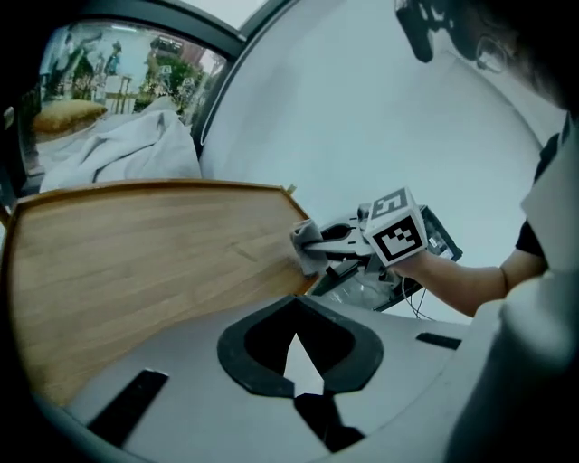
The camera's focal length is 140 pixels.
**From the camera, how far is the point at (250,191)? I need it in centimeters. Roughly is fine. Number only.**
35

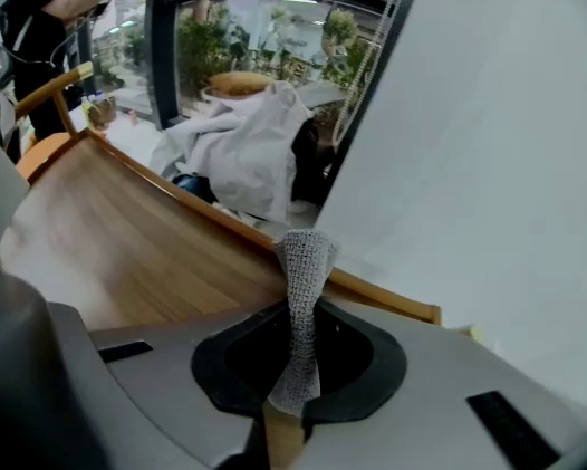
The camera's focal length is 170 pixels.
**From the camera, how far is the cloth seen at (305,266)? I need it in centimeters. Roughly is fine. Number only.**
9

